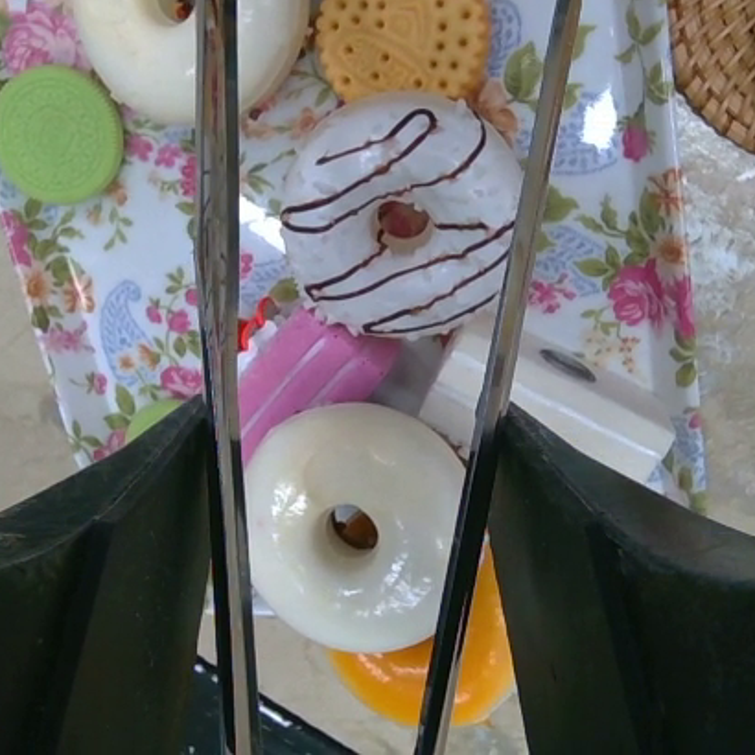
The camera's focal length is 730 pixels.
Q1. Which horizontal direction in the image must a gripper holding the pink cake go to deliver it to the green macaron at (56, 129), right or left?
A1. Left

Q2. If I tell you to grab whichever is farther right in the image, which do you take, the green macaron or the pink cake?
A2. The pink cake

